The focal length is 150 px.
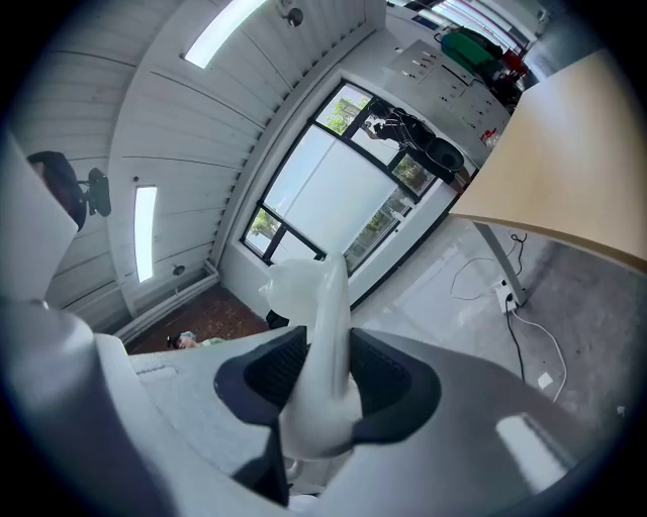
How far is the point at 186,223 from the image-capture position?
166.3cm

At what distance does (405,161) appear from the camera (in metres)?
1.872

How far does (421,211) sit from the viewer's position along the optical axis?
1811 millimetres

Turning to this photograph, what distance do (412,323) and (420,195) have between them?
1.754 m

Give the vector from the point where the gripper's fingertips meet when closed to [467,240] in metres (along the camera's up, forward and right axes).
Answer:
(0.186, 1.078, 1.346)

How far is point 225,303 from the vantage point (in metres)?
2.637

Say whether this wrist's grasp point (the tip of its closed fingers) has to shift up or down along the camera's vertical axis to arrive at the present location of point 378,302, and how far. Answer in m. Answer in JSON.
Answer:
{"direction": "down", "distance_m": 0.600}

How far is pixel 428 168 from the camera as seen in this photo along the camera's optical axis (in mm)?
1471

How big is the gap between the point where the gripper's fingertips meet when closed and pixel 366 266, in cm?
221.3

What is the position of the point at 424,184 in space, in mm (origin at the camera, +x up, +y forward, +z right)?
(1030, 1923, 1390)

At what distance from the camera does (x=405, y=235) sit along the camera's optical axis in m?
1.955

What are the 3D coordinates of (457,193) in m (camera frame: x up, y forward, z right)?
(0.814, 1.606, 1.703)

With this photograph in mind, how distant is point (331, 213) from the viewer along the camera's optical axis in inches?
92.81

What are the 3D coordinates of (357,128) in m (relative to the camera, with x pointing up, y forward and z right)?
(1.830, 1.845, 0.413)

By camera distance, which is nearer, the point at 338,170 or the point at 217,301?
the point at 338,170

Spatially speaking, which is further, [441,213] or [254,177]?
[254,177]

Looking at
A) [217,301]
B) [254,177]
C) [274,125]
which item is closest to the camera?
[274,125]

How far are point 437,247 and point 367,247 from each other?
1053 mm

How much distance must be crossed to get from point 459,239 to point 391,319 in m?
1.112

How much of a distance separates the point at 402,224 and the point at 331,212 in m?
1.084

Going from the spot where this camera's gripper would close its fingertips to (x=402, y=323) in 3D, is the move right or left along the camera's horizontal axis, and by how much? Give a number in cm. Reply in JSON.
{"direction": "right", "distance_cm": 72.6}

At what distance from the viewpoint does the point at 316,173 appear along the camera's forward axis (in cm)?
220.5

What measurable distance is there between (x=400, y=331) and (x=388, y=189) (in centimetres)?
187.1

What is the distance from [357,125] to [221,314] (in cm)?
390.1

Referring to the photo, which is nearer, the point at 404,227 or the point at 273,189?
the point at 404,227

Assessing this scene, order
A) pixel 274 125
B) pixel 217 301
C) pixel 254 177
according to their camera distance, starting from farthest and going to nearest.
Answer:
1. pixel 217 301
2. pixel 254 177
3. pixel 274 125

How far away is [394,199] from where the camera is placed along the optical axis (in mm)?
2097
